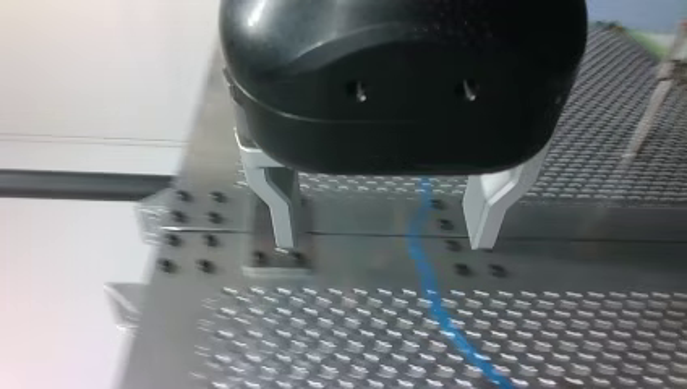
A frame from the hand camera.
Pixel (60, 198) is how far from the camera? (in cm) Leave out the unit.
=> 51.4
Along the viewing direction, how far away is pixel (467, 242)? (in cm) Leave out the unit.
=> 44.8
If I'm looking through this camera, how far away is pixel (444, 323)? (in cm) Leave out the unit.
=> 37.2
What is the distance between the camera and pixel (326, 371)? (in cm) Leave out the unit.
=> 32.9
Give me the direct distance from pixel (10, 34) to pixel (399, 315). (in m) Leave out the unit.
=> 1.599
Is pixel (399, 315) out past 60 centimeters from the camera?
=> No
